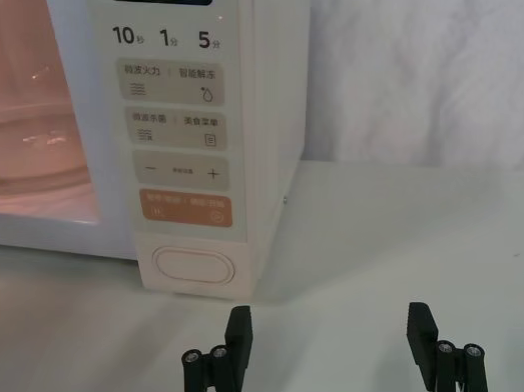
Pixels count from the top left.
Length of the orange button near (x=189, y=208) (longest side)? Round it. -> End to end, the orange button near (x=189, y=208) spans about 0.06 m.
camera to the orange button near (x=189, y=208) distance pls
Round it. -> Looking through the camera, the orange button near (x=189, y=208) is about 0.25 m away.
